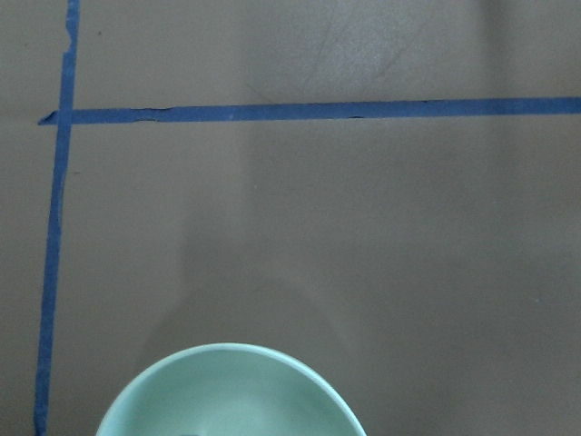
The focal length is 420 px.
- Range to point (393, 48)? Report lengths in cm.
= 25
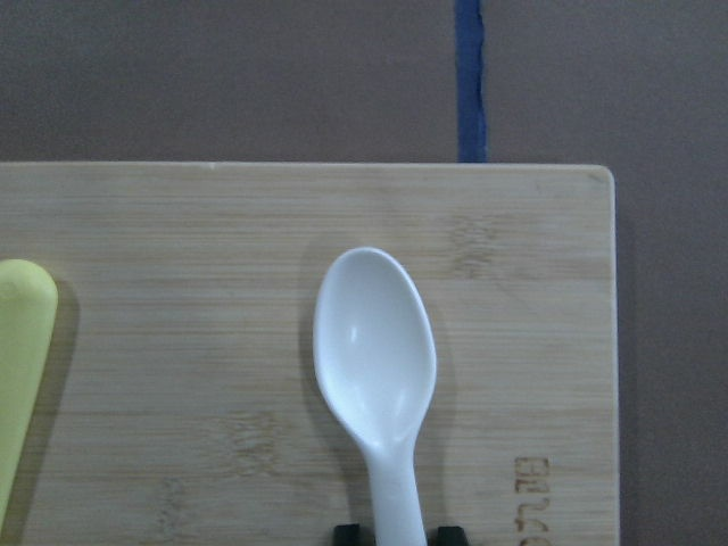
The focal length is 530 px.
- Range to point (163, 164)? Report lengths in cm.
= 16
